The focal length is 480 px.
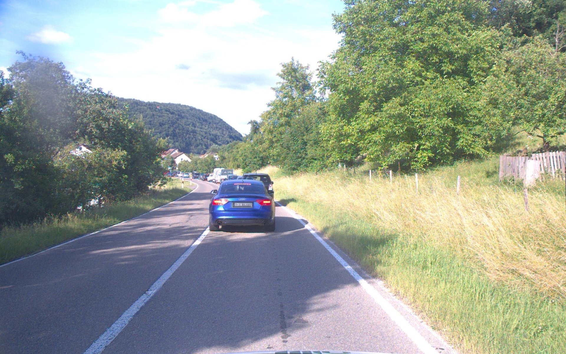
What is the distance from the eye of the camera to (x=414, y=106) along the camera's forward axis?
931 inches

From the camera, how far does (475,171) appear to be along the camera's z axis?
70.0ft

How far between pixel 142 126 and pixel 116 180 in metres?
8.65

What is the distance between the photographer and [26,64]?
87.1 ft

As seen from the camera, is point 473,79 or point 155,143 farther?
point 155,143

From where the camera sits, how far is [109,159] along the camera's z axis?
67.4ft

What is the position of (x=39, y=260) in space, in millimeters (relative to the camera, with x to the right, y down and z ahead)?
(-4509, 1488, 8659)

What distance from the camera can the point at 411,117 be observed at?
78.4 ft

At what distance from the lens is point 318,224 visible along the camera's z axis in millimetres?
14447

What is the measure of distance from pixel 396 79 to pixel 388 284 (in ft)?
57.1

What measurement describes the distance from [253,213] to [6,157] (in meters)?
6.77

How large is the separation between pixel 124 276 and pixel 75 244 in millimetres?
3964

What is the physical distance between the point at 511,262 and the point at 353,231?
569 cm

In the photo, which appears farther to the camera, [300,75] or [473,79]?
[300,75]

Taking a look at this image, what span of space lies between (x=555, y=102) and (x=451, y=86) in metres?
7.95

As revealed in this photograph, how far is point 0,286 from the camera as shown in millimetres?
6528

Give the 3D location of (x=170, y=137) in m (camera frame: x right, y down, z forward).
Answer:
(-8.15, -2.46, 33.12)

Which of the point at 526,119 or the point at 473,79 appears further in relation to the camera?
the point at 473,79

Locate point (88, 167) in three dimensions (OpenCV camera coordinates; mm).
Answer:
(-8751, -277, 20900)

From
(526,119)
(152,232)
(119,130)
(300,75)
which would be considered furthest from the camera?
(300,75)

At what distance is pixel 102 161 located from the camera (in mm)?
20592

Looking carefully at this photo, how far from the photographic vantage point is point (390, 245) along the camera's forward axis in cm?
967

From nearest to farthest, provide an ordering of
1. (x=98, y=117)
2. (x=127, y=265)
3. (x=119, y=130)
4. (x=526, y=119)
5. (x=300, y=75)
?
(x=127, y=265) → (x=526, y=119) → (x=98, y=117) → (x=119, y=130) → (x=300, y=75)
